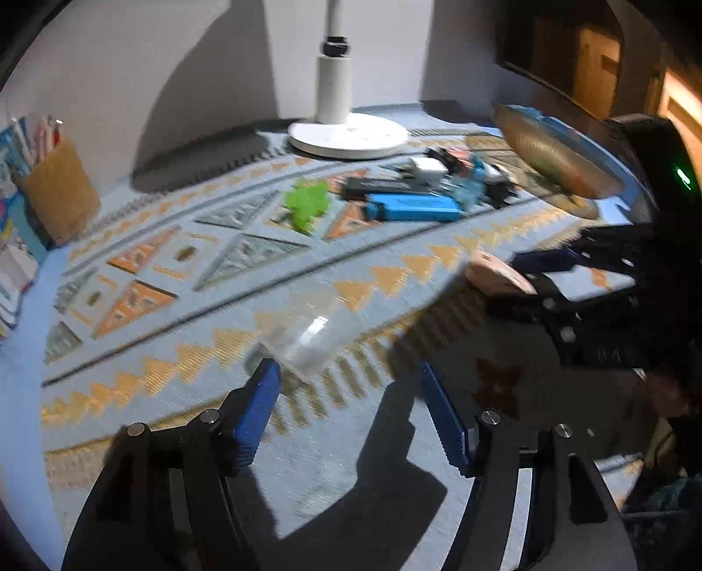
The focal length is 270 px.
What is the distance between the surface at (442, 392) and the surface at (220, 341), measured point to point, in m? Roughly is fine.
0.12

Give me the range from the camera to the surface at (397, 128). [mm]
317

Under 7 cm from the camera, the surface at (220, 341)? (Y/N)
N

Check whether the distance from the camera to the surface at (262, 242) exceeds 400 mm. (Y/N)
N

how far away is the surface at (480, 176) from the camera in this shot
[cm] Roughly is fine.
21

